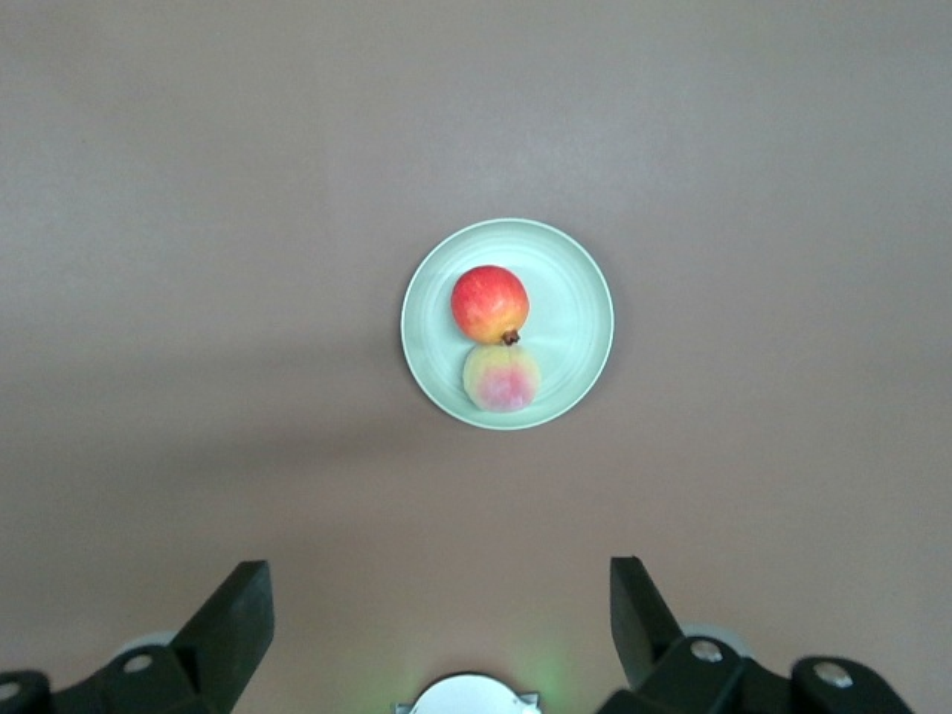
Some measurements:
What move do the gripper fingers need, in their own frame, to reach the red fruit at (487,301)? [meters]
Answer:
right 0.022 m, up 0.070 m and forward 0.395 m
